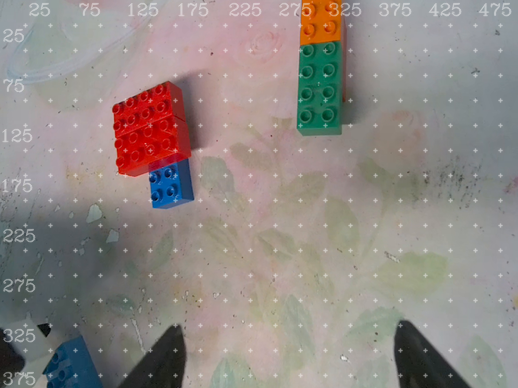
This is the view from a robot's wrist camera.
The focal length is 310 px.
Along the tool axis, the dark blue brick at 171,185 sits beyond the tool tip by 17 centimetres.
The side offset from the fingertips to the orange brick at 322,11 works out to 3 centimetres to the right.
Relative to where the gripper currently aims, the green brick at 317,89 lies 2 centimetres to the right and 3 centimetres up.
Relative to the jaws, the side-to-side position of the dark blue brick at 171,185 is 10 centimetres to the left.
